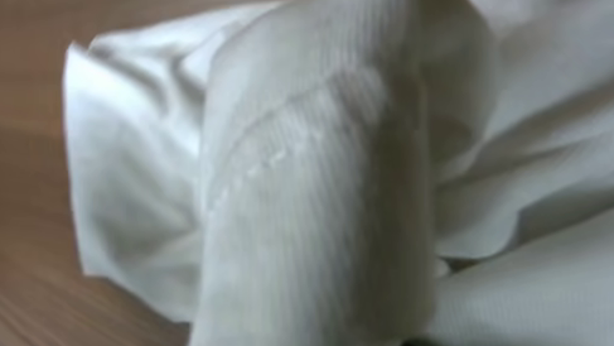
Q: For point [53, 121] and point [526, 191], how much farther from the camera is the first in mm? Roughly is fine. Tell me briefly.
A: That's about 215 mm.
Q: Would point [517, 202] be farther from the viewpoint than point [77, 15]? Yes or no?
A: No
Q: I'm trying to figure out if point [567, 20] or point [51, 341] is closer to the camera. Which? Tell me briefly.
A: It's point [567, 20].
Q: camera to point [545, 210] distance pls
Answer in mm. Roughly is fine. Tell me briefly.
A: Depth: 138 mm.
Q: Please give distance of point [517, 202] from point [53, 121]. Answer in mm. Roughly is fine. Tell me briefly.
A: Roughly 365 mm.
Q: Straight-line distance, point [567, 20] to point [526, 191] in mm? Roughly is fine. Tell me briefly.
A: Around 56 mm, point to point.
